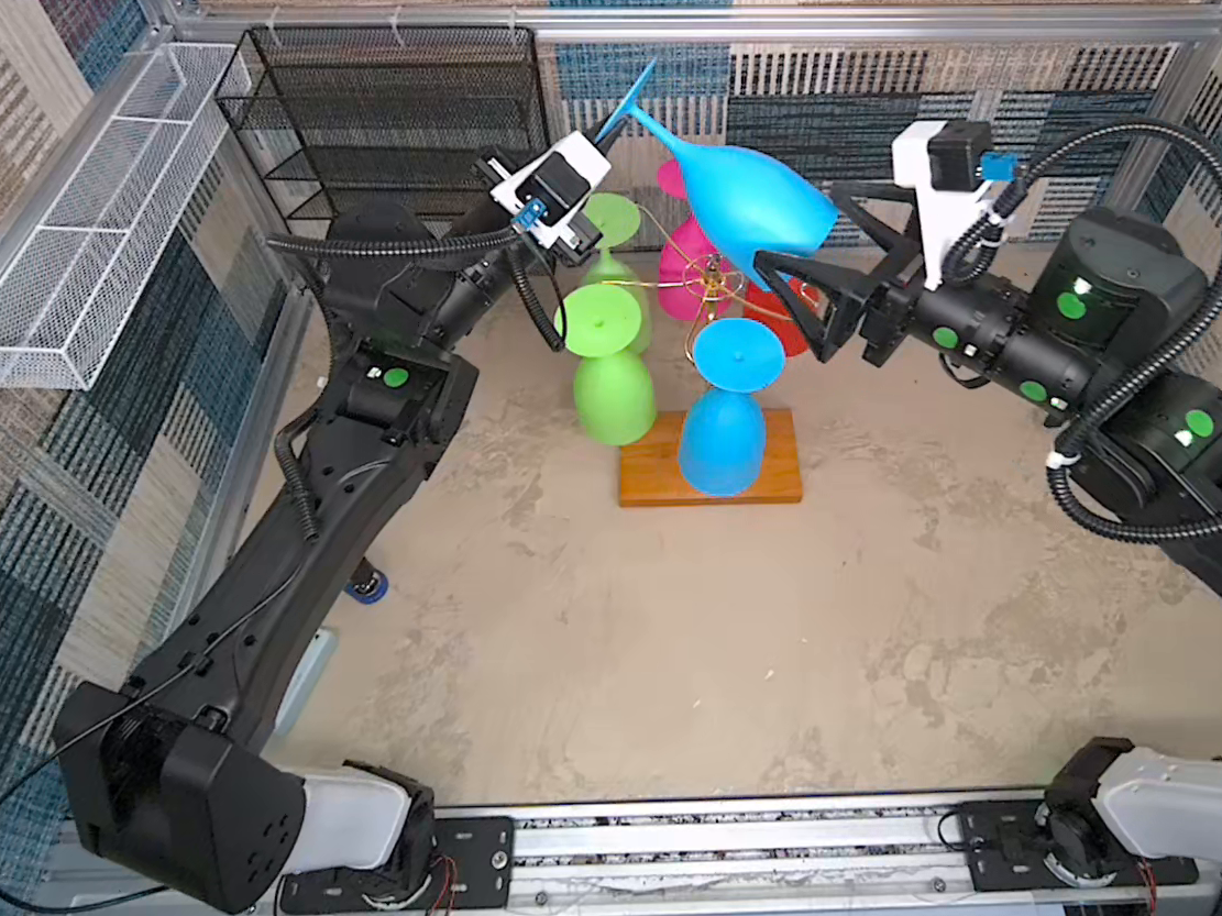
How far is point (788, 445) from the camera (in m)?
1.016
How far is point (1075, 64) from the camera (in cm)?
104.0
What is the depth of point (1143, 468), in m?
0.435
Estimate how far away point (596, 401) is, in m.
0.797
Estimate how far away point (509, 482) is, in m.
0.997
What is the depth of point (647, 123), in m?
0.586
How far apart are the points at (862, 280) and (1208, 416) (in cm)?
19.3
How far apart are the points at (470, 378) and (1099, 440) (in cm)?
38.5
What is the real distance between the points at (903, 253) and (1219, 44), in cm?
75.7
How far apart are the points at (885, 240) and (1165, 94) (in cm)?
70.3
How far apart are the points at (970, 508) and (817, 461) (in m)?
0.182
